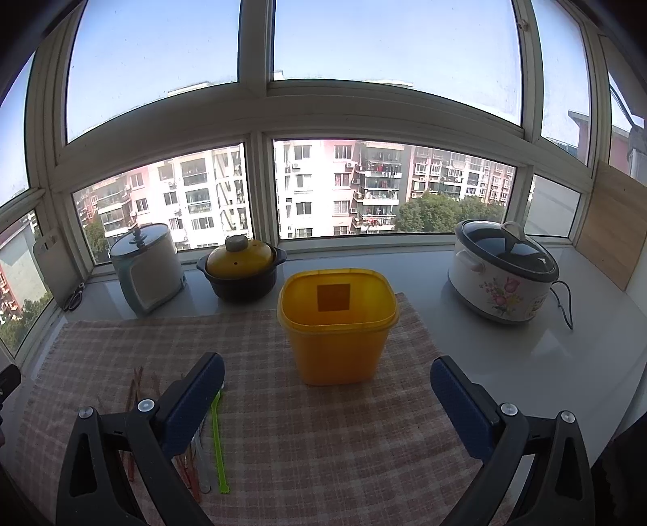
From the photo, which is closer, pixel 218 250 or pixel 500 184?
pixel 218 250

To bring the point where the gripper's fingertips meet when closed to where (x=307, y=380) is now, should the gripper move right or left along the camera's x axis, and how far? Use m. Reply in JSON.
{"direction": "left", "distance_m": 0.028}

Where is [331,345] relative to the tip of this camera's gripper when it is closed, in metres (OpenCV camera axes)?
(0.006, 0.037, 0.151)

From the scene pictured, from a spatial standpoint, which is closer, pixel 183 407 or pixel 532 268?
pixel 183 407

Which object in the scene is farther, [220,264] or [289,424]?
[220,264]

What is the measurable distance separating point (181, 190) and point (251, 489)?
0.672 m

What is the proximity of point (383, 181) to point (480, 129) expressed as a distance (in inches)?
13.43

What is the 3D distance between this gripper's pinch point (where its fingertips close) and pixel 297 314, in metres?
0.230

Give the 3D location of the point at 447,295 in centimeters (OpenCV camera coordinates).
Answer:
(28.4, 3.3, 53.3)

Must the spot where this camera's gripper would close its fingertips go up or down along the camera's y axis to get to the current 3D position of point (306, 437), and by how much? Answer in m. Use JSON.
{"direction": "down", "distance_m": 0.170}

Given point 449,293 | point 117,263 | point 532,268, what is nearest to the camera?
point 532,268

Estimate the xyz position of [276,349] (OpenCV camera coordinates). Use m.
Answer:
(-0.084, 0.116, 0.410)

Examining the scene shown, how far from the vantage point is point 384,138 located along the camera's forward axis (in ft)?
1.778

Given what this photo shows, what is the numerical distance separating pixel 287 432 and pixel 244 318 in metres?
0.248

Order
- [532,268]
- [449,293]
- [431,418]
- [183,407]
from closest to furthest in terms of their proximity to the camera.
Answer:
1. [183,407]
2. [431,418]
3. [532,268]
4. [449,293]

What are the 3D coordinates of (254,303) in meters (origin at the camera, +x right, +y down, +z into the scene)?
(-0.151, 0.046, 0.509)

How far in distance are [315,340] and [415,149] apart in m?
0.600

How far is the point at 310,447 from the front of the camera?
0.891 feet

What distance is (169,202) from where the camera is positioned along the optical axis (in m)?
0.566

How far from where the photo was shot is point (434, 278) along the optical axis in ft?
1.942

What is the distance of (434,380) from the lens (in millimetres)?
102

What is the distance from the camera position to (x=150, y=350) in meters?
0.382

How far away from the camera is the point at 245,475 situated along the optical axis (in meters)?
0.230

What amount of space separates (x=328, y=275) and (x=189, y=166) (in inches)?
19.23

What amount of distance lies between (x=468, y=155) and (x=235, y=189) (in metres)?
0.697

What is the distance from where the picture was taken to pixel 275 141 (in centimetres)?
53.0

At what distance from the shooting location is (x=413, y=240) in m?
0.727
